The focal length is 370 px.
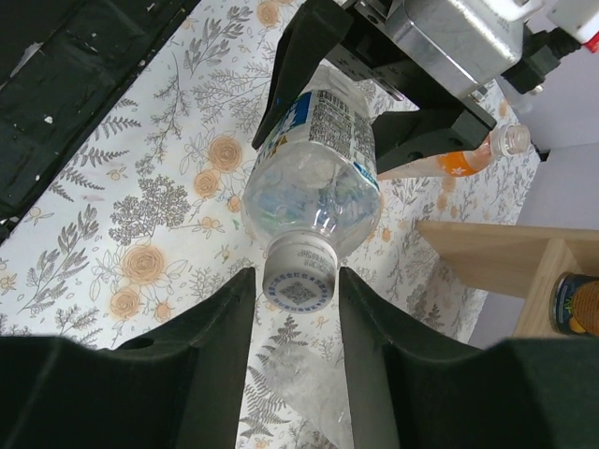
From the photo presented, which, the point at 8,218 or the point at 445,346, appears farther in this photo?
the point at 8,218

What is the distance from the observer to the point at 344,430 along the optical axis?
1.083 feet

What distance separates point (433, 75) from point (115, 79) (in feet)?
1.066

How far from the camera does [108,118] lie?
34.5cm

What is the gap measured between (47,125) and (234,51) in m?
0.204

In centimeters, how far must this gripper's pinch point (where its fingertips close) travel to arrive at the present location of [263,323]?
32.1

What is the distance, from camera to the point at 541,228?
44.0cm

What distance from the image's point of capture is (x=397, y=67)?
0.647 ft

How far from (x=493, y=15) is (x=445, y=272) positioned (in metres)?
0.585

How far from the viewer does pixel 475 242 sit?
53.0 centimetres

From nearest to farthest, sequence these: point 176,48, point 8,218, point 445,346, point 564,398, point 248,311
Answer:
point 564,398
point 445,346
point 248,311
point 8,218
point 176,48

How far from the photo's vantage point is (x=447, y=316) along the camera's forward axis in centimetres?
66.2

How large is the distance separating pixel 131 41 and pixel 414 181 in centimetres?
43.1

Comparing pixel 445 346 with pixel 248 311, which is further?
pixel 248 311

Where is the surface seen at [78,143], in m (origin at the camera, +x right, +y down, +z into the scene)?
(-0.205, -0.079, 0.337)

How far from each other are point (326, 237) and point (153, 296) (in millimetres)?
277

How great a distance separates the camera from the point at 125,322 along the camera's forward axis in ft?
1.200

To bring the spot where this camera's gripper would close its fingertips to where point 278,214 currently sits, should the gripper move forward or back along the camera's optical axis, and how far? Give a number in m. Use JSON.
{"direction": "forward", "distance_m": 0.021}

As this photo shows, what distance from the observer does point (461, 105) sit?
18.5cm

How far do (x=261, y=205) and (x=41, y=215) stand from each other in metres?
0.256

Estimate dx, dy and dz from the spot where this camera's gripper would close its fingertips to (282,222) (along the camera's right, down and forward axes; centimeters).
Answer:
(-0.7, -2.2, 2.0)

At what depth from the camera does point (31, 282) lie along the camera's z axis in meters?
0.320

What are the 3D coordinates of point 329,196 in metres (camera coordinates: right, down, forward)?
(0.014, -0.014, 0.169)

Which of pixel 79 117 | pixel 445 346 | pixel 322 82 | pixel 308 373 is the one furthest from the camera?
pixel 308 373

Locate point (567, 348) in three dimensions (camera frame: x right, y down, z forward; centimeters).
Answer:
(2.5, 1.1, 3.4)

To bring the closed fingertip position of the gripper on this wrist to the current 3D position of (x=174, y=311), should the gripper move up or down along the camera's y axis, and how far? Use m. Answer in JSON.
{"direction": "down", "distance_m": 0.070}

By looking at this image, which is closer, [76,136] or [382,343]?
[382,343]
